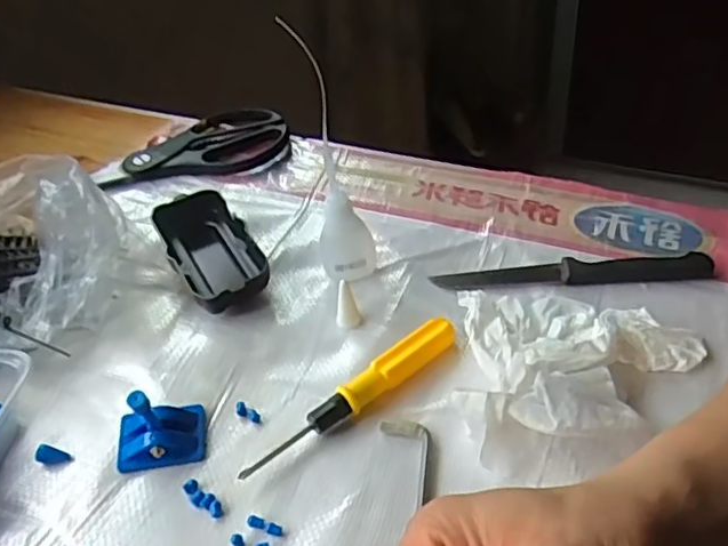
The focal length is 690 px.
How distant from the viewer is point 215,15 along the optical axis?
4.555ft

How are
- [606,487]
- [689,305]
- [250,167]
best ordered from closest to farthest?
[606,487]
[689,305]
[250,167]

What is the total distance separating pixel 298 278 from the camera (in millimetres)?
473

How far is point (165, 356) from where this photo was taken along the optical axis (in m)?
0.421

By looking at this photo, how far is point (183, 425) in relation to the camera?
37.9 cm

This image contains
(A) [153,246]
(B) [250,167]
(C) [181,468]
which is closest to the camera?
(C) [181,468]

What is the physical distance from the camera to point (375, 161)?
569 mm

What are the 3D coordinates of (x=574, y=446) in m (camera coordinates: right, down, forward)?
(0.106, 0.088, 0.343)

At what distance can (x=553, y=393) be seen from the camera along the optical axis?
338 millimetres

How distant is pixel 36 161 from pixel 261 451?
272 mm

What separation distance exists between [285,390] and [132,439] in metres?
0.085

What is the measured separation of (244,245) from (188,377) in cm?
11.0

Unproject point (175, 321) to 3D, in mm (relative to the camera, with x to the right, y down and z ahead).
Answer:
(-122, 32, 455)

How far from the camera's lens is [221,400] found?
1.308 feet

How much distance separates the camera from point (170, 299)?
0.459 meters

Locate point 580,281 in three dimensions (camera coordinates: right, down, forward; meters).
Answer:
(0.140, 0.006, 0.440)

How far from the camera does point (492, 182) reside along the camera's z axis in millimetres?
531

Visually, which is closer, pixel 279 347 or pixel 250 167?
pixel 279 347

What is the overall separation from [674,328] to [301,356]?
223 mm

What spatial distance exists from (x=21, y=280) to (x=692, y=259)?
42.7 centimetres

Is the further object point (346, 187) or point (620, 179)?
point (620, 179)

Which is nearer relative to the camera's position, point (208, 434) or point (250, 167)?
point (208, 434)

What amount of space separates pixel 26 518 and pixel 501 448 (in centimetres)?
24.3
